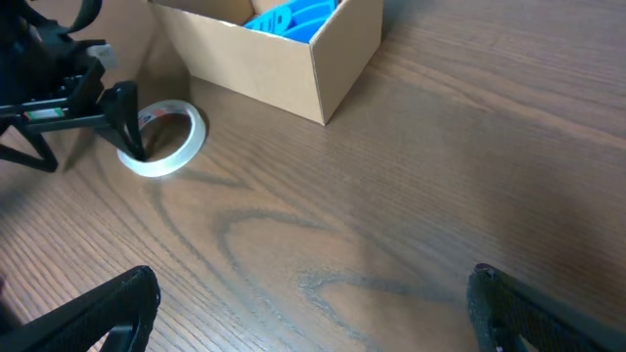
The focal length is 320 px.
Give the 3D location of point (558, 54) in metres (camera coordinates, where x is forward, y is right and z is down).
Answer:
(0.326, 0.258, -0.125)

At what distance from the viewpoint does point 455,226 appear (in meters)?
0.254

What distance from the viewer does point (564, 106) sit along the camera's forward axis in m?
0.294

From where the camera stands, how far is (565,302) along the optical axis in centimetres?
21.7

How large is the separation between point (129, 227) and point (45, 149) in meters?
0.132

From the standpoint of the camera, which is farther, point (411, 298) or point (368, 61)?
point (368, 61)

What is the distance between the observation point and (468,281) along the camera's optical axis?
233 millimetres

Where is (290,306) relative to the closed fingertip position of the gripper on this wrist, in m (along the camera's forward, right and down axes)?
(0.147, -0.015, 0.066)

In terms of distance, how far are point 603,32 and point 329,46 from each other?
0.305 metres

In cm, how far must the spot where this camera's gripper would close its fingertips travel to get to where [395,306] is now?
16.3

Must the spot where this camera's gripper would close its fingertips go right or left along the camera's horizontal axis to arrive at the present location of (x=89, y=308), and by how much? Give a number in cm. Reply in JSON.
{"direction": "left", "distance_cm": 4.7}

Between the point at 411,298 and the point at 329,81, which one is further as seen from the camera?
the point at 329,81

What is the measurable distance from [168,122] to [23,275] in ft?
0.639

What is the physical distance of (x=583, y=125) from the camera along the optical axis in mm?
281

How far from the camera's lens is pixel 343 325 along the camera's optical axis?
230 millimetres

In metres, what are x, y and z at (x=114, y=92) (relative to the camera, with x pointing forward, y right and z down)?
(0.284, -0.176, -0.074)

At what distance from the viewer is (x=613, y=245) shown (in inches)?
9.06

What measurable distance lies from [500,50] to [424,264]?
0.832ft

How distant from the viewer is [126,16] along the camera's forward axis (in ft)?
1.574

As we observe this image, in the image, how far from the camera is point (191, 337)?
24.1 centimetres

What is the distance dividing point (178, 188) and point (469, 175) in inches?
10.64

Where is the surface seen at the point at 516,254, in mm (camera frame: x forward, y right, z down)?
(237, 156, 60)

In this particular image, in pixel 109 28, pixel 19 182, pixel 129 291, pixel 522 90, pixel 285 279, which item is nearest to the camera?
pixel 129 291

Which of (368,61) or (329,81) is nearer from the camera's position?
(329,81)

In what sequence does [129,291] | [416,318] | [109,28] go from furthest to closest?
[109,28] → [416,318] → [129,291]

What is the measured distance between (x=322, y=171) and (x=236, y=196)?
0.274 feet

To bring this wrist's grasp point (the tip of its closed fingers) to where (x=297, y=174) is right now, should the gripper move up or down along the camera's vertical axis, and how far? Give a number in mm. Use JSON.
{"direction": "up", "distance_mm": 35}
